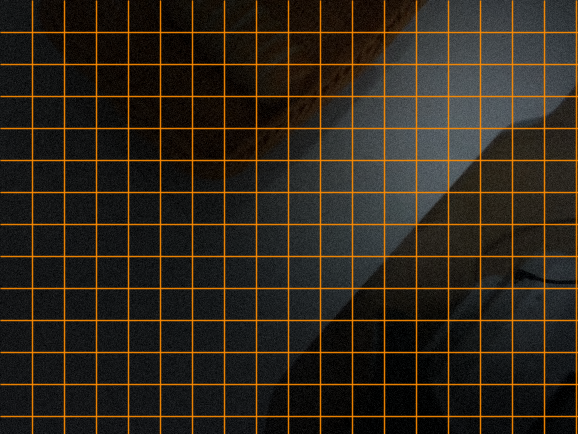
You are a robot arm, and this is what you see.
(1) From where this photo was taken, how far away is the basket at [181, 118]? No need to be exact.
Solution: 45 centimetres
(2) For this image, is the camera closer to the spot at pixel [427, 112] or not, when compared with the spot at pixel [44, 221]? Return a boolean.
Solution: False
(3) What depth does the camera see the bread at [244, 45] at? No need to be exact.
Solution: 42 centimetres
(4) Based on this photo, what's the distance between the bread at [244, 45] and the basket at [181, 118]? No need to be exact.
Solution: 8 centimetres
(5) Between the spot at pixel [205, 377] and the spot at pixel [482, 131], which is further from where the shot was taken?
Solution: The spot at pixel [482, 131]
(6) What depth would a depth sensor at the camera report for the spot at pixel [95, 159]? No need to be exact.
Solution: 43 centimetres
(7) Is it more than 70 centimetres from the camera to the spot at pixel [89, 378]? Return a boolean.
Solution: False
